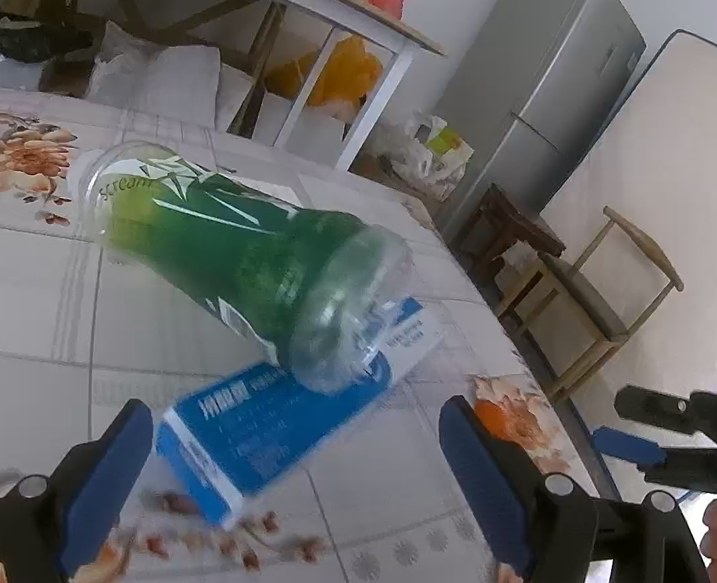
Please give distance of the blue box located at column 289, row 426 from point column 242, row 306. Reply in plain English. Answer: 2.1 inches or so.
Say whether the blue box located at column 289, row 426 is located less than 2 inches from the camera that shot this. (yes/no) Answer: No
Does point column 170, row 64 fall at a range of less than 70 inches from the camera? (yes/no) Answer: Yes
Give an estimate of the distance between point column 552, row 94 and point column 134, row 554. Reply in plain English. Answer: 80.9 inches
